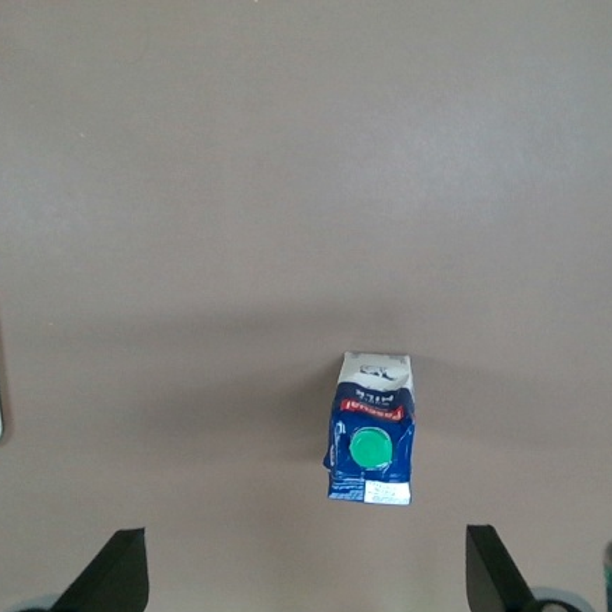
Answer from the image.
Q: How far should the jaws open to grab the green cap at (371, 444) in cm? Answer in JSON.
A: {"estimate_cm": 3}
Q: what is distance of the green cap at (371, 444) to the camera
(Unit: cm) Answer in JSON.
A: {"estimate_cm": 46}
